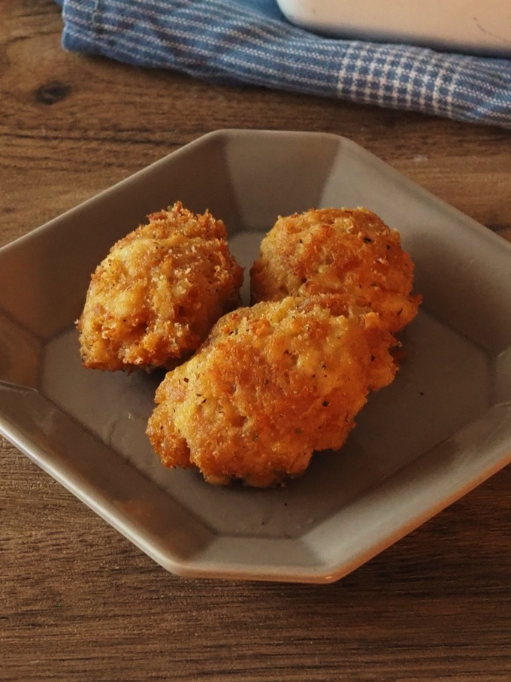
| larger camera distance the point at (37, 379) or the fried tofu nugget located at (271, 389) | point at (37, 379) |
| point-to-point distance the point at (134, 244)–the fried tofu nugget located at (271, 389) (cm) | 7 |
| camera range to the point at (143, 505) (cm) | 30 |
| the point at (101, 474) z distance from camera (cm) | 31 |
